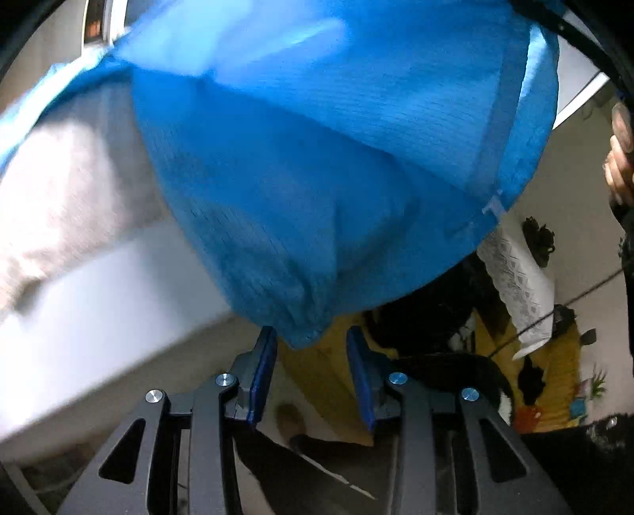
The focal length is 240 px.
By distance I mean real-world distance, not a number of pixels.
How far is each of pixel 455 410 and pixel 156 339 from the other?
5.88 inches

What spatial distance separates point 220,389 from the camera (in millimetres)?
73

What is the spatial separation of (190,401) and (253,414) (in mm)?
25

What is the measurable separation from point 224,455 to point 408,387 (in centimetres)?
6.3

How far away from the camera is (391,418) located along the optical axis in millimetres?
66

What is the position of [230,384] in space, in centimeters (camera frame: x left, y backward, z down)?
(3.0, -7.7, 4.3)

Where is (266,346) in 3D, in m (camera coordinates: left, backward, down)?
(0.021, -0.103, 0.036)

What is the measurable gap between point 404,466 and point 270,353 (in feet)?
0.237

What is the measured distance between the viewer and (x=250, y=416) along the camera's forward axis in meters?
0.068

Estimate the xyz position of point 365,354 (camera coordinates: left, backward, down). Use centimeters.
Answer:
(-2.2, -9.6, 3.7)

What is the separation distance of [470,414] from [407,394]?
24 mm

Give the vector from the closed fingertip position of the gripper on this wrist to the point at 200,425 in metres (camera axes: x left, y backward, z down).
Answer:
(0.033, 0.075, 0.013)

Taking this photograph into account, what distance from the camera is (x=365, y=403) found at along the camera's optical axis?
3.06 inches

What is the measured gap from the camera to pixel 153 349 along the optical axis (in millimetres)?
113

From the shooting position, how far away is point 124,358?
0.103 m

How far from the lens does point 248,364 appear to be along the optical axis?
0.295ft

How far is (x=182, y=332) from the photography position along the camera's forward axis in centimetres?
12.3

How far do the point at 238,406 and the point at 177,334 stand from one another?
0.074m

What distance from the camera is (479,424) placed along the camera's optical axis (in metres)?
0.052
